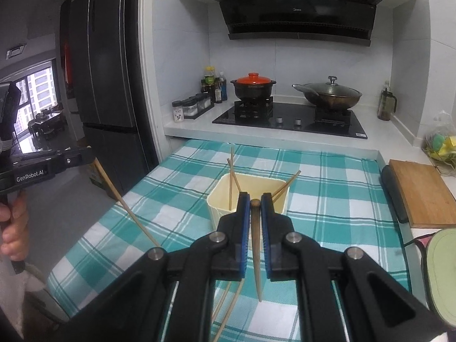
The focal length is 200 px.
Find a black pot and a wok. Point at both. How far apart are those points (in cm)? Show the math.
Black pot: at (247, 92), depth ≈ 102.5 cm
Wok: at (328, 95), depth ≈ 84.3 cm
Gap in the image plane ≈ 37.6 cm
Depth gap = 102.5 - 84.3 = 18.2 cm
Total distance = sqrt(gap in the image plane^2 + depth gap^2) = sqrt(37.6^2 + 18.2^2) = 41.8 cm
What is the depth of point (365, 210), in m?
0.498
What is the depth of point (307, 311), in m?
0.044
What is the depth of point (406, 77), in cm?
79.9
